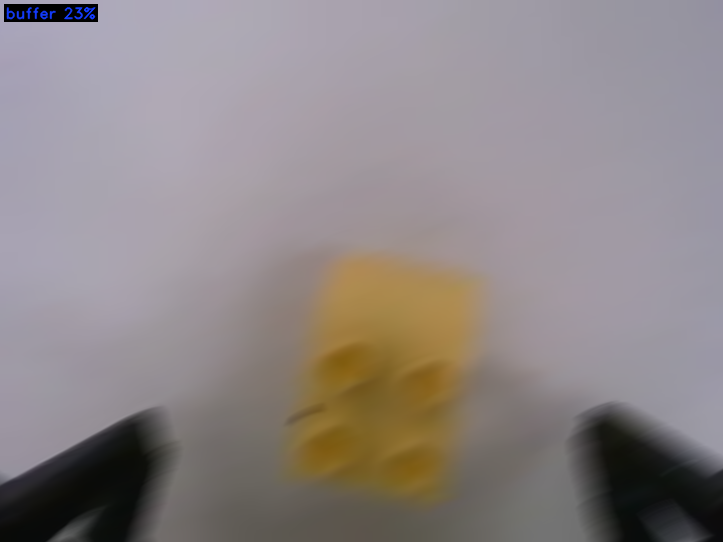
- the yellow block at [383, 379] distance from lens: 90 mm
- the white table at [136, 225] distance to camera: 114 mm
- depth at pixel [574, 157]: 113 mm
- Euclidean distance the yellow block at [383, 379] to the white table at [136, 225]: 76 mm
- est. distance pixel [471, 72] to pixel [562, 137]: 29 mm
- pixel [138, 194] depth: 114 mm
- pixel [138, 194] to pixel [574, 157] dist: 114 mm
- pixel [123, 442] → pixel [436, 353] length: 62 mm
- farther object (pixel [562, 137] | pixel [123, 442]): pixel [562, 137]
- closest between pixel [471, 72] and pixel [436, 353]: pixel [436, 353]
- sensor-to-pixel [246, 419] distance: 109 mm
